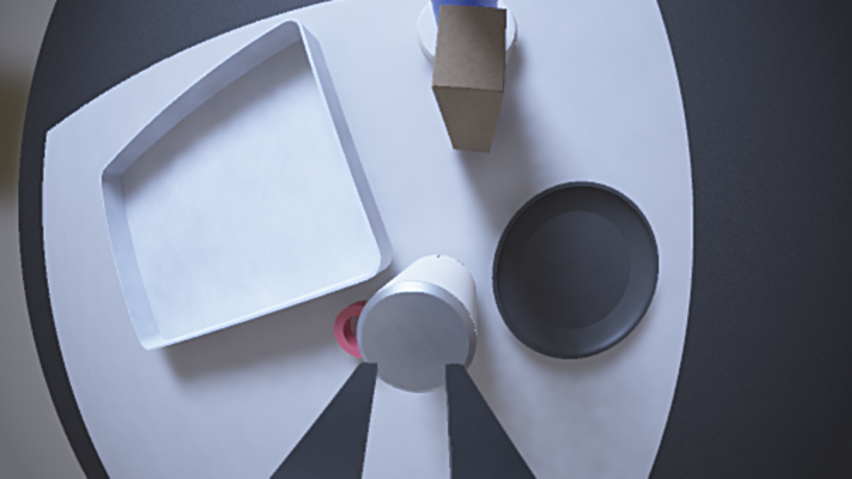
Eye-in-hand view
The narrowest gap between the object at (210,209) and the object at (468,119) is 80 mm.
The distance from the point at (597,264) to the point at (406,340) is 187 mm.
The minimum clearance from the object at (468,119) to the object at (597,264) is 51 mm.
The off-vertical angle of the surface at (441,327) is 90°.
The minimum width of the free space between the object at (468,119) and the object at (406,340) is 90 mm.
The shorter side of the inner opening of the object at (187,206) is 247 mm.
